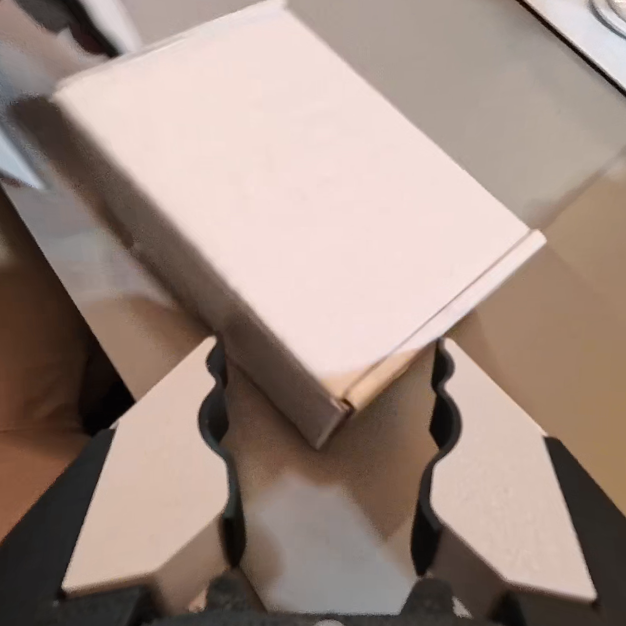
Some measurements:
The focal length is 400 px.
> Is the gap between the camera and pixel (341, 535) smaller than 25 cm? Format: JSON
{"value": true}
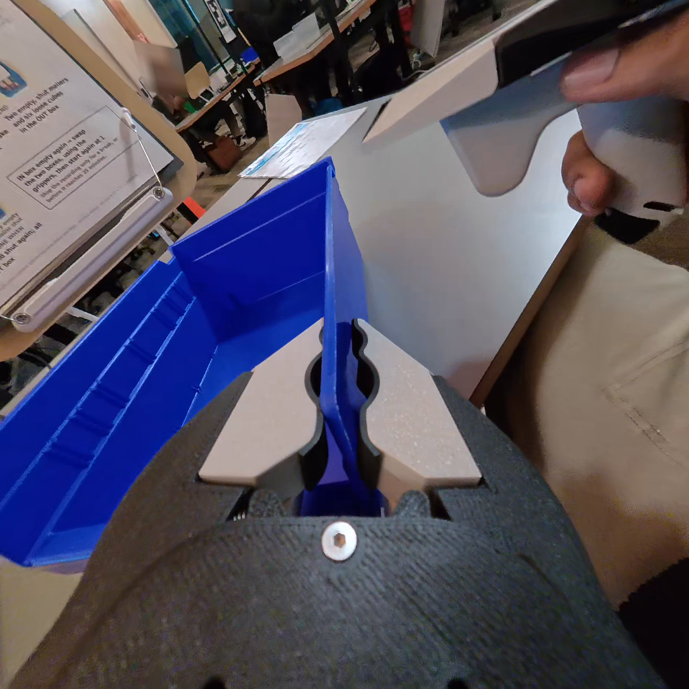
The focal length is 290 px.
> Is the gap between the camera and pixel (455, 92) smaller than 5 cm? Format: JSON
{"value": false}
